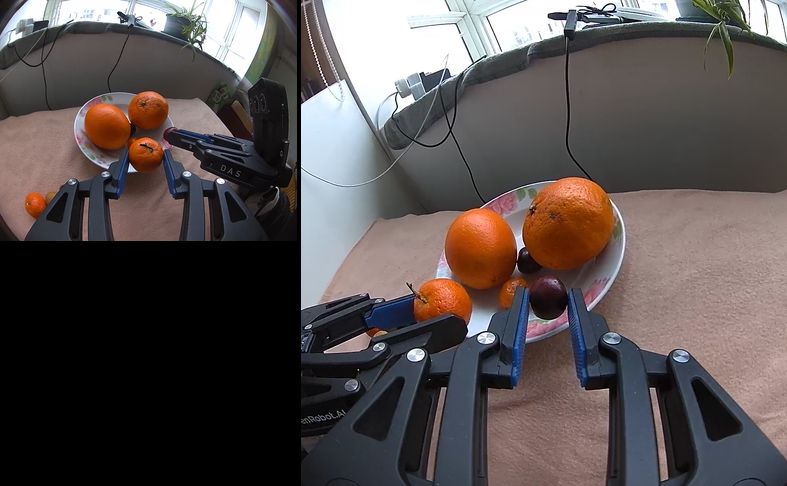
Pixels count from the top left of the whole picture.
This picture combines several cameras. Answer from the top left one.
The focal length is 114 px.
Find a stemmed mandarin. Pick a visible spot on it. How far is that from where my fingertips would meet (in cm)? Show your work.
Where the fingertips would meet: pixel (146, 152), depth: about 13.1 cm
Stemmed mandarin: pixel (145, 154), depth: about 10.2 cm
Forward = object depth - fingertip depth = 10.2 - 13.1 = -2.9 cm
Right of the fingertips: about 0.0 cm
Down from the fingertips: about -0.6 cm
Distance = sqrt(forward^2 + right^2 + down^2) = sqrt((-2.9)^2 + 0.0^2 + (-0.6)^2) = 3.0 cm
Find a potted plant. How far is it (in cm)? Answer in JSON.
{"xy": [176, 28], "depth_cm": 34.5}
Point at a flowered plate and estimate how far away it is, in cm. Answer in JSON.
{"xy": [96, 157], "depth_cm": 13.9}
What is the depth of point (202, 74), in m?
0.527
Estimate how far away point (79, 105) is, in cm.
36.0
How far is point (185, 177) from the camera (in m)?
0.073
